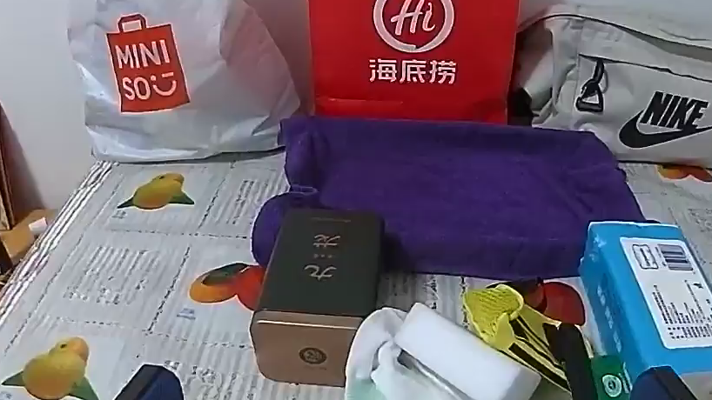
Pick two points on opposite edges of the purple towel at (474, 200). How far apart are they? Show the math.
Physical span ≈ 33.7 cm
Edge pixels: (290, 188), (638, 211)
Span in pixels = sqrt((638 - 290)^2 + (211 - 188)^2) = 349 px
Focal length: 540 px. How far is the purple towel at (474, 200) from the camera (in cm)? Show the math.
Depth = focal length * physical span / span in pixels = 540 * 33.7 / 349 = 52.1 cm
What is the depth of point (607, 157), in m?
0.567
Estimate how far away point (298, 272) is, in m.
0.358
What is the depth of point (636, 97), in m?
0.582
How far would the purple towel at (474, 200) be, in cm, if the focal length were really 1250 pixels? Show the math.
Depth = focal length * physical span / span in pixels = 1250 * 33.7 / 349 = 120.7 cm
